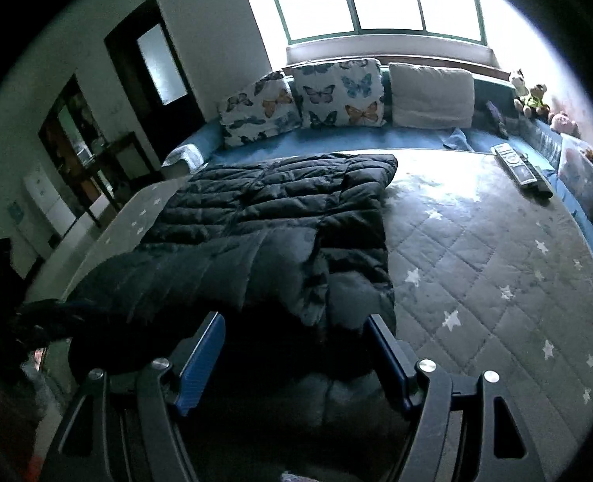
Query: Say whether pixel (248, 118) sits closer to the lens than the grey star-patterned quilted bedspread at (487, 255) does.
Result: no
